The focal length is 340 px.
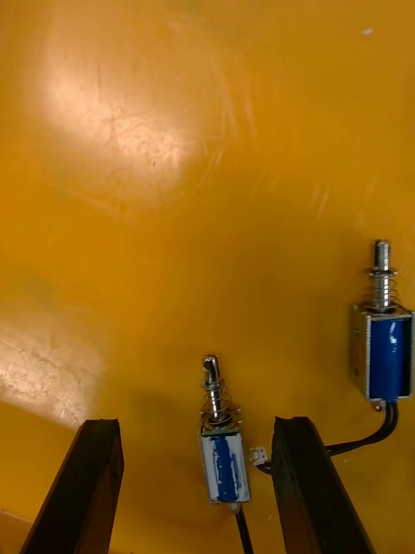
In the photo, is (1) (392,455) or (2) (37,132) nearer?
(2) (37,132)

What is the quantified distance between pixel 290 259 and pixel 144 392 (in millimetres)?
71

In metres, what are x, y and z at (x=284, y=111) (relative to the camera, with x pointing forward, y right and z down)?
(0.105, 0.026, -0.049)

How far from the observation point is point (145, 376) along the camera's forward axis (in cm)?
12.4

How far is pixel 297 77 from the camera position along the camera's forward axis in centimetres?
10.2

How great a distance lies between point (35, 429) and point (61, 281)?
0.201 feet

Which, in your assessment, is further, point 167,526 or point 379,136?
point 167,526

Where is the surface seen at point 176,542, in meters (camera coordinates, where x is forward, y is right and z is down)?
(0.141, -0.009, 0.115)

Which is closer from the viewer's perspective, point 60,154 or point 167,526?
point 60,154

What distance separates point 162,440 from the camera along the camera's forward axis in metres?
0.13

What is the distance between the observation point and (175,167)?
0.11 meters

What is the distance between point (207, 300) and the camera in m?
0.12

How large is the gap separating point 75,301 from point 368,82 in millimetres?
118

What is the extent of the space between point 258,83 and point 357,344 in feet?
0.30

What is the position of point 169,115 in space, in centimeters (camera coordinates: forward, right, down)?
(10.5, -0.9, -4.7)

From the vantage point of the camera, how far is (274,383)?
12.4 cm

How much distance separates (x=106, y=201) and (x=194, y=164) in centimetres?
3.1

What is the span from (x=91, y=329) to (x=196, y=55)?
0.312 feet

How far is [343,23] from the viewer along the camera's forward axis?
99 mm

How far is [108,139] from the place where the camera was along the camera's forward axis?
0.11 metres

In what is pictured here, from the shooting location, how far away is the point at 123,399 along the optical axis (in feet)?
0.41
